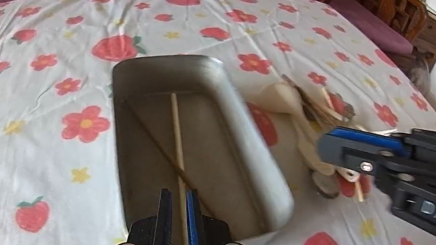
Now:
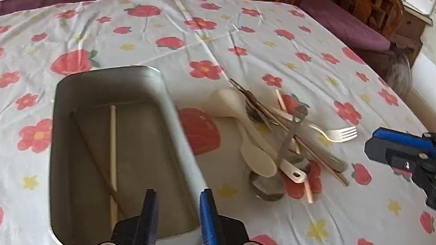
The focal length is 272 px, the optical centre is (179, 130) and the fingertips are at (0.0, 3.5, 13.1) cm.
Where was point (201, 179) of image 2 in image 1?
[277, 175]
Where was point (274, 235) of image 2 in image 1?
[332, 232]
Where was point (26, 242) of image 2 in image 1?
[79, 243]
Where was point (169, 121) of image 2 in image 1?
[232, 113]
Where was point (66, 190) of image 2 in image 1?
[126, 185]
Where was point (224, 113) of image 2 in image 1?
[280, 108]
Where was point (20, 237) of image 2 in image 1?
[71, 237]
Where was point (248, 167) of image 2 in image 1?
[307, 165]
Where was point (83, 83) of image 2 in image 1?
[140, 68]
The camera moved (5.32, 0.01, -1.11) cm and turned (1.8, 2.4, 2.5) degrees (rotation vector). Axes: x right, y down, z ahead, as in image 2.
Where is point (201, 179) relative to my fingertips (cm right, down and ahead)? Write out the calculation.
In image 1: (277, 175)
Lens distortion: too large to triangulate
Depth ~ 21.0 cm
Right of the camera = (x - centre x) * depth / focal length = (201 - 179) * 21.0 / 272 = 1.7 cm
Down from the camera = (y - centre y) * depth / focal length = (179 - 130) * 21.0 / 272 = 3.8 cm
Offset = (right, down, depth) - fingertips = (1.7, 3.8, 21.0) - (0.0, 3.5, 13.1) = (1.7, 0.3, 7.9) cm
Between the fingers? no
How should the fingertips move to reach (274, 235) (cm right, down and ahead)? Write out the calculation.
In image 1: (332, 232)
Lens distortion: too large to triangulate
Depth ~ 23.4 cm
Right of the camera ~ 9.0 cm
Down from the camera ~ 10.0 cm
Offset = (right, down, depth) - fingertips = (9.0, 10.0, 23.4) - (0.0, 3.5, 13.1) = (9.0, 6.5, 10.3) cm
Between the fingers? no
